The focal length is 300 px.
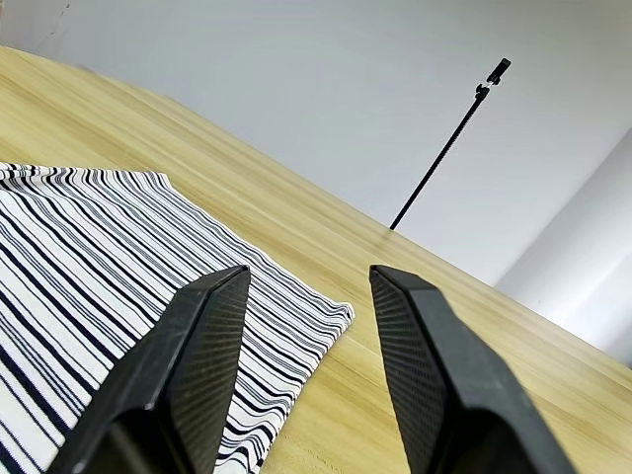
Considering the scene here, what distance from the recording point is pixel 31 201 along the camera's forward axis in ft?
0.74

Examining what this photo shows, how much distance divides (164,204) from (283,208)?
0.728 ft

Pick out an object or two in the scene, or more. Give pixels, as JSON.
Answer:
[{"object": "thin dark rod", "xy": [450, 143]}]

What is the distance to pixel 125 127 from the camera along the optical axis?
0.48 meters

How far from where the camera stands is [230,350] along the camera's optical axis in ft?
0.27

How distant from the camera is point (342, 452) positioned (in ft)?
0.57

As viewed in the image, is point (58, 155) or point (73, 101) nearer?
point (58, 155)

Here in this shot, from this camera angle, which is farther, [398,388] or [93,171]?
[93,171]

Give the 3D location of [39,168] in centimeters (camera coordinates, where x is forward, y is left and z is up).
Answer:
(25.6, 23.7, 7.5)

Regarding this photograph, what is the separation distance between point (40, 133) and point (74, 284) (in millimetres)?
263

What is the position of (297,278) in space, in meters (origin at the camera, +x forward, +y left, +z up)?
(0.324, 0.019, -0.026)

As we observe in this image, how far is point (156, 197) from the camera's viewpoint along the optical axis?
13.18 inches

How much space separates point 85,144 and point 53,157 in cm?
6.9

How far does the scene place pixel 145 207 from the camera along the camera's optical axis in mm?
303

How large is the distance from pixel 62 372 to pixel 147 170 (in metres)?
0.30

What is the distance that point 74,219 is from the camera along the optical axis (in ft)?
0.77

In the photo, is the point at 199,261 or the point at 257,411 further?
the point at 199,261

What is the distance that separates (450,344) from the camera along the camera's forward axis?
6.1cm
